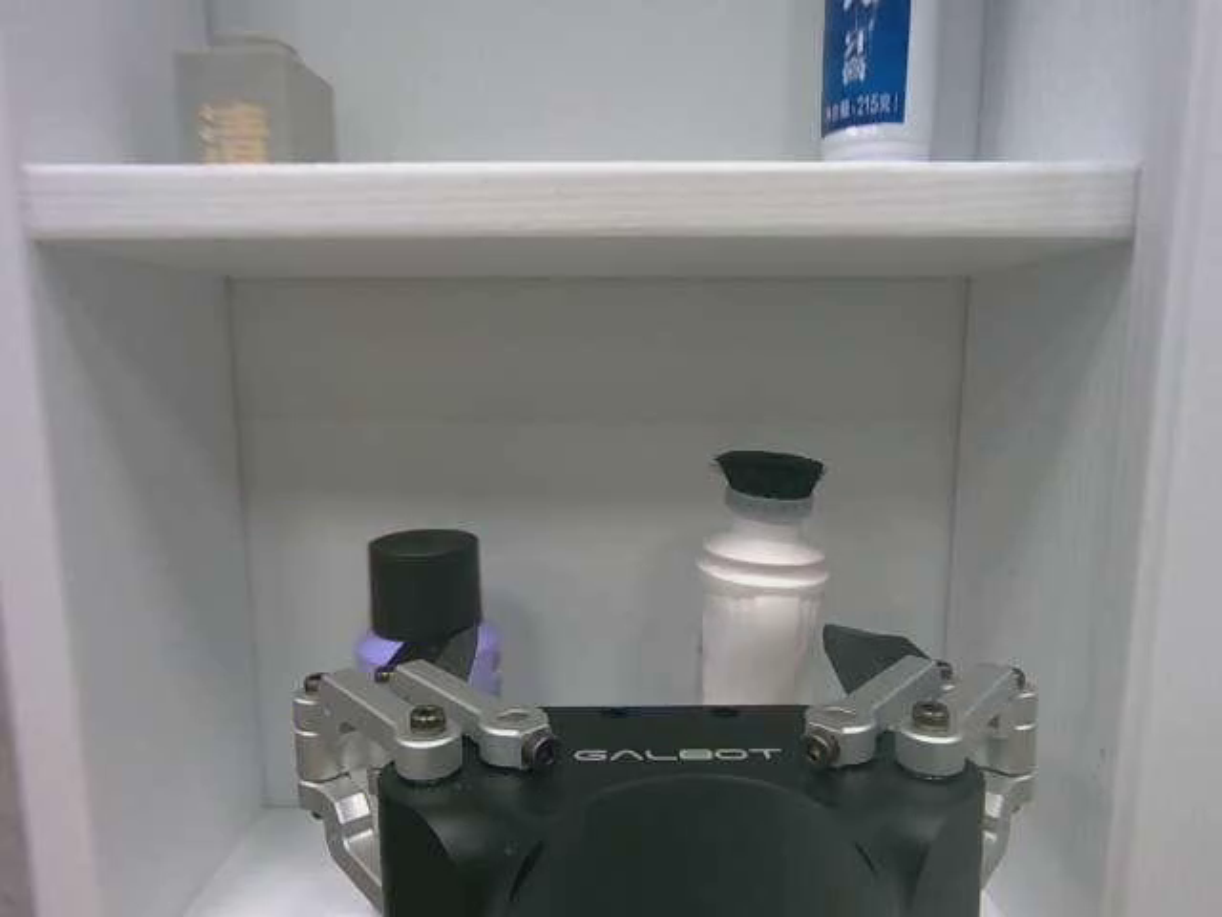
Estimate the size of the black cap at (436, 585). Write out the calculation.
True size ≈ 3.1 cm
Endpoints: (372, 588), (480, 583)
Apparent size = sqrt((480 - 372)^2 + (588 - 583)^2) = 108 px
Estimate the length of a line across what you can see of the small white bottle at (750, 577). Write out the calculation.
True size ≈ 3.5 cm
Endpoints: (703, 577), (827, 577)
Apparent size = 827 - 703 = 124 px
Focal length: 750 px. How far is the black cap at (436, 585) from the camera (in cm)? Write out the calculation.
Distance = focal length * true size / apparent size = 750 * 3.1 / 108 = 21.5 cm
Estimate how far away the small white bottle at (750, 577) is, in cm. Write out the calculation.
Distance = focal length * true size / apparent size = 750 * 3.5 / 124 = 21.2 cm
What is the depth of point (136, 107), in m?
0.202
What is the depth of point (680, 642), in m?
0.271
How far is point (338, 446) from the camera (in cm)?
26.4
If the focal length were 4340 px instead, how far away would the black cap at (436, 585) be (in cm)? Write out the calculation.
Distance = focal length * true size / apparent size = 4340 * 3.1 / 108 = 124.6 cm
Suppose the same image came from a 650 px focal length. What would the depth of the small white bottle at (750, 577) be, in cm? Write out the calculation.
Distance = focal length * true size / apparent size = 650 * 3.5 / 124 = 18.3 cm
